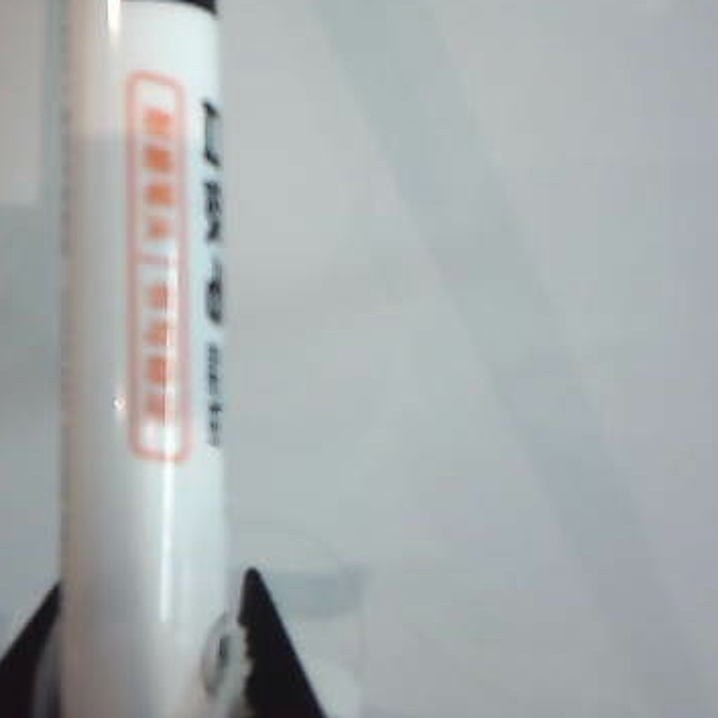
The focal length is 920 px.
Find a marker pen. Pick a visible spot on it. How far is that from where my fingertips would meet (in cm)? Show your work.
Where the fingertips would meet: at (165, 589), depth ≈ 9.6 cm
Marker pen: at (143, 609), depth ≈ 8.1 cm
Ahead = object depth − fingertip depth = 8.1 − 9.6 = -1.5 cm
Right of the fingertips ≈ -0.1 cm
Down from the fingertips ≈ -0.4 cm
Straight-line distance = √(ahead² + right² + down²) = √((-1.5)² + (-0.1)² + (-0.4)²) = 1.6 cm
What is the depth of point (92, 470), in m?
0.08
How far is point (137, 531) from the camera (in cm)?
8.2
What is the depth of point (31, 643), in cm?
8.5
